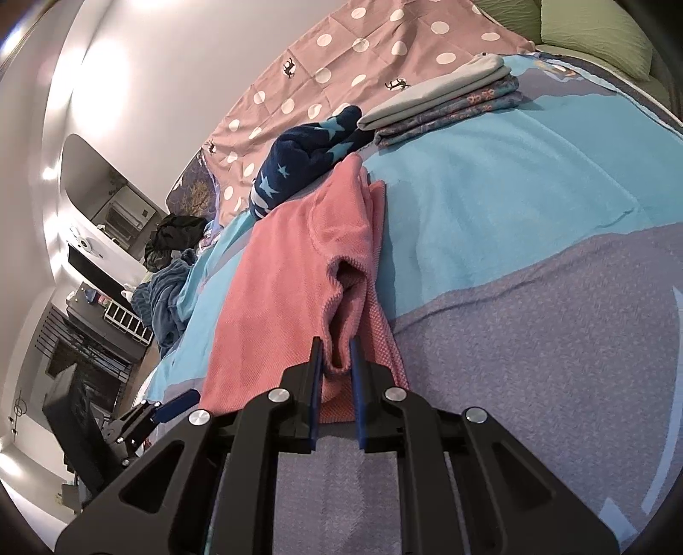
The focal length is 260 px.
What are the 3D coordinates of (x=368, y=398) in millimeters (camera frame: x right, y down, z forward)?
(10, 40, 80)

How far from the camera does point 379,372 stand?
0.309 ft

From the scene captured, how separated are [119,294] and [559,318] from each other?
14.694ft

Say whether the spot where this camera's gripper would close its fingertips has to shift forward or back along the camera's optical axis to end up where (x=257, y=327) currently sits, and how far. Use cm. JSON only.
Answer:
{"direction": "forward", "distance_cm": 7.6}

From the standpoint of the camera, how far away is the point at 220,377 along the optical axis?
198mm

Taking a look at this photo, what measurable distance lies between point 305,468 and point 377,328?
99 millimetres

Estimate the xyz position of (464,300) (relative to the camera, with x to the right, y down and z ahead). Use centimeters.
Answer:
(6.9, 1.2, 13.1)

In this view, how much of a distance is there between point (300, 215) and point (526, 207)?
0.721ft

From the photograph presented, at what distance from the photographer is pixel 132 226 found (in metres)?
3.033

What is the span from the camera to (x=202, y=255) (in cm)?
96.5

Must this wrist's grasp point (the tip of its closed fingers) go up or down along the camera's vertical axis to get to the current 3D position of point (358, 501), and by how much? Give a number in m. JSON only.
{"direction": "down", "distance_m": 0.077}

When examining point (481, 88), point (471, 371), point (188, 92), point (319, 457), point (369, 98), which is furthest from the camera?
point (188, 92)

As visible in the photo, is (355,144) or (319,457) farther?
(355,144)

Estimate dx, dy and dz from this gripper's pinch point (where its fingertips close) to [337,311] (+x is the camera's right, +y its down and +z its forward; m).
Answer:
(-0.002, -0.018, 0.014)

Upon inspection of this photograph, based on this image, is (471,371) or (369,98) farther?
(369,98)

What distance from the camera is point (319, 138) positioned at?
40.0 centimetres

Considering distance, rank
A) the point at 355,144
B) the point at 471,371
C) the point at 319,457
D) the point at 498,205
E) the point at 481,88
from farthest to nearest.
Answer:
the point at 355,144 → the point at 481,88 → the point at 498,205 → the point at 319,457 → the point at 471,371

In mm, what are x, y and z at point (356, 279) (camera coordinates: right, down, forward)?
(11, 1, 154)

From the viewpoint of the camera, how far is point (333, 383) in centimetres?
11.9

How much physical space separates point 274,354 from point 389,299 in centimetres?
8.9

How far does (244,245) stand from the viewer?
1.567ft

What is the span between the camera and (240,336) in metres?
0.210

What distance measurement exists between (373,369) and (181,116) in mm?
1719

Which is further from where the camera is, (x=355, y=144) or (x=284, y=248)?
(x=355, y=144)

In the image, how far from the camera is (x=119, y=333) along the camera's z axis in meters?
3.130

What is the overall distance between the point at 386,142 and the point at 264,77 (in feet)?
3.498

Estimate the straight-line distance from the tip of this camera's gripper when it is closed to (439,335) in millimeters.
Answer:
52
